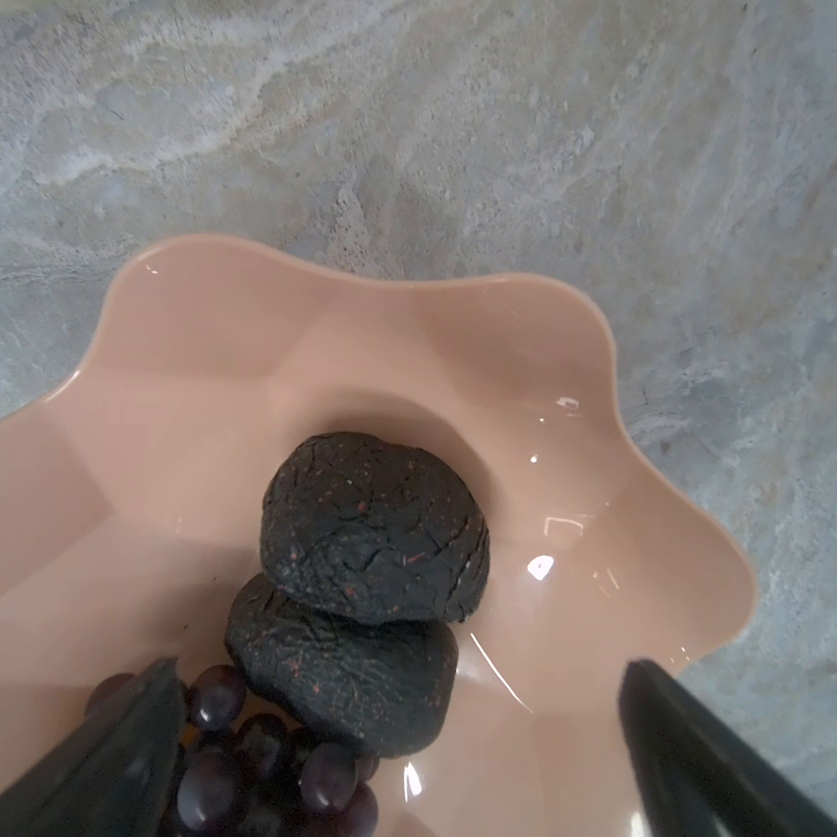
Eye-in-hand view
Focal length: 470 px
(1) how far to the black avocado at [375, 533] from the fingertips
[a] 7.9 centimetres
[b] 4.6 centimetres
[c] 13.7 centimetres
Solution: [b]
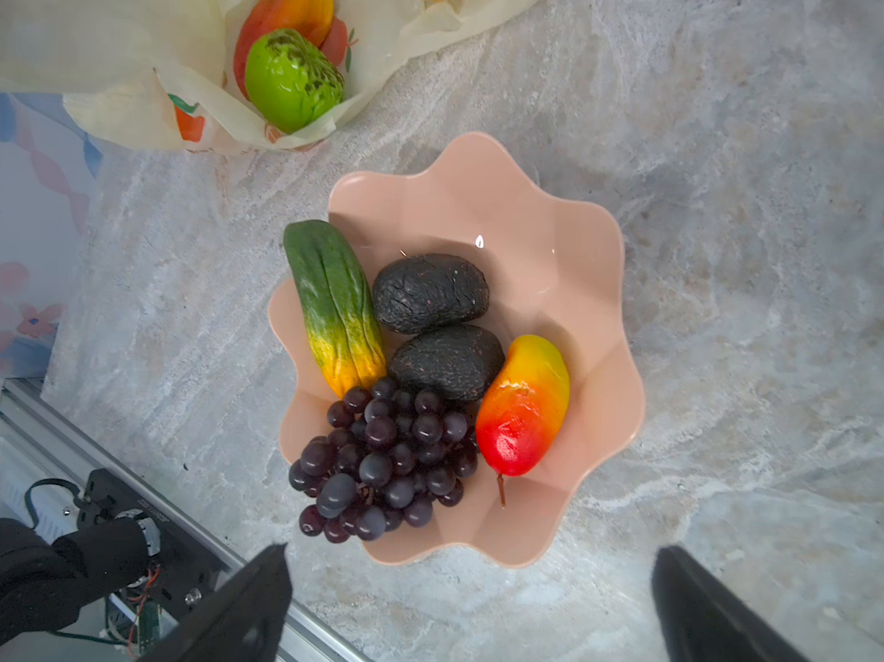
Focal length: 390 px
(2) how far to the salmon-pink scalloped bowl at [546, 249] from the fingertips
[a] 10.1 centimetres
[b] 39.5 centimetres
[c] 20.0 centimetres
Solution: [c]
